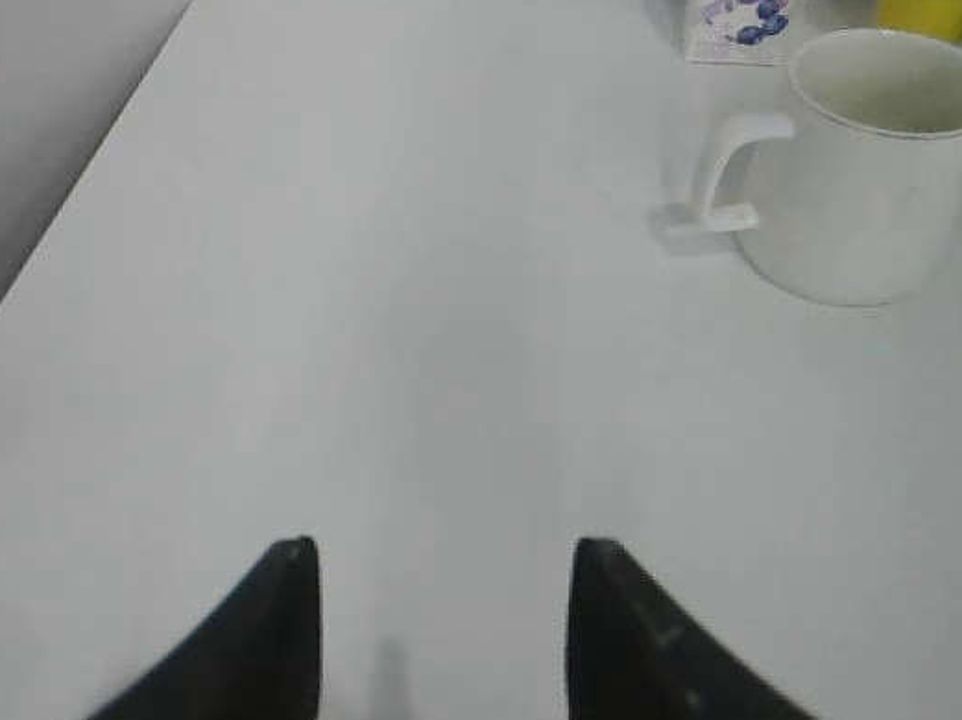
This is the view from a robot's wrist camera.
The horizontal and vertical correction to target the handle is 0.130 m to the right and 0.027 m up.
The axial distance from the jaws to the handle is 0.288 m.
